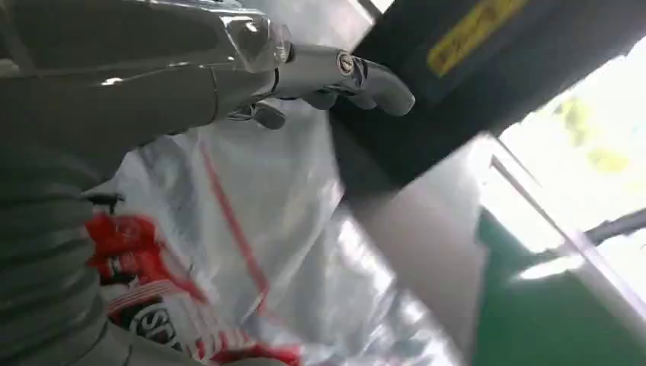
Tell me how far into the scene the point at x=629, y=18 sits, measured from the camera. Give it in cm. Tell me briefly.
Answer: Close to 20.7 centimeters.
